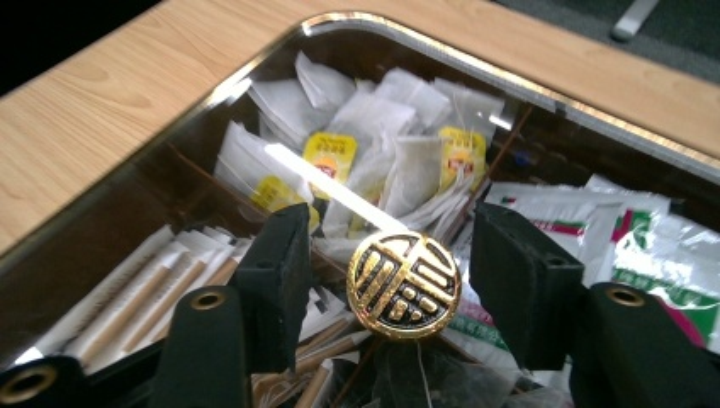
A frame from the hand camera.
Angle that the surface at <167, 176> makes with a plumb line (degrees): 14 deg
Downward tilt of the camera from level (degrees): 60 deg
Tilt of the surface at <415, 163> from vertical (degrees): 60 deg
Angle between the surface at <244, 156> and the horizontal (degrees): 37 deg
